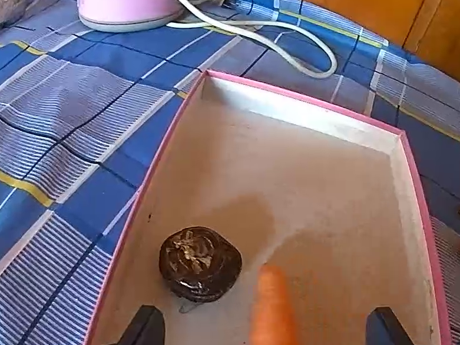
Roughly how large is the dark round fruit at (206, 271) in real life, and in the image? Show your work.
Real size ≈ 4.4 cm
Opposite edges: (165, 239), (229, 289)
Size in the image = sqrt((229 - 165)^2 + (289 - 239)^2) = 81 px
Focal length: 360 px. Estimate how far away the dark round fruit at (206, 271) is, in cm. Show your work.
Depth = focal length * real size / size in the image = 360 * 4.4 / 81 = 19.6 cm
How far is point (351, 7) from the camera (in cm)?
46.5
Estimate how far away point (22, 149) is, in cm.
23.2
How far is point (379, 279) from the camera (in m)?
0.235
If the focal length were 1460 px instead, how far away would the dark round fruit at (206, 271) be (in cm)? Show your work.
Depth = focal length * real size / size in the image = 1460 * 4.4 / 81 = 79.3 cm
